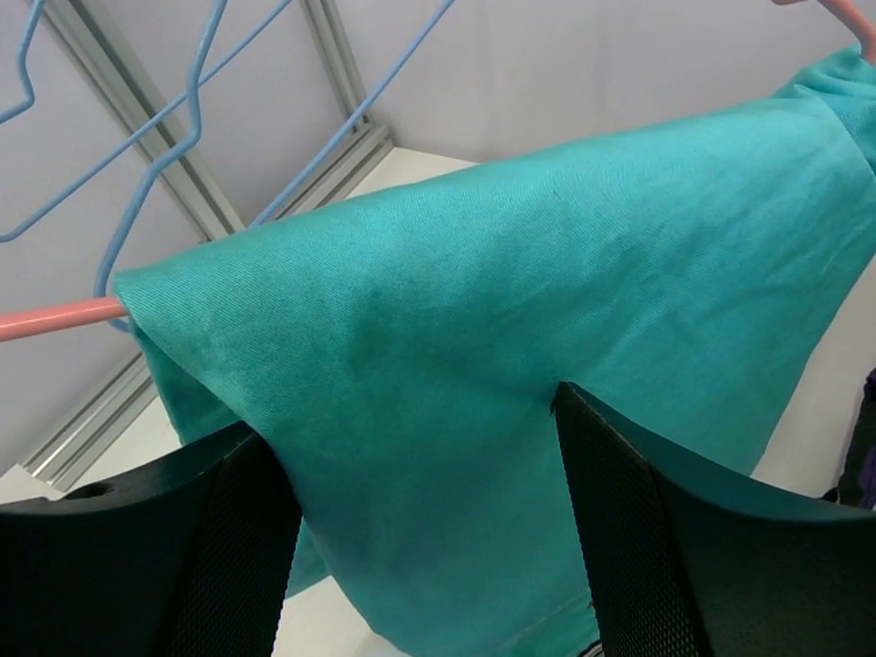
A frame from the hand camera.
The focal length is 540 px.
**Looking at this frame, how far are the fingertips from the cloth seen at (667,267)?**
7.5 cm

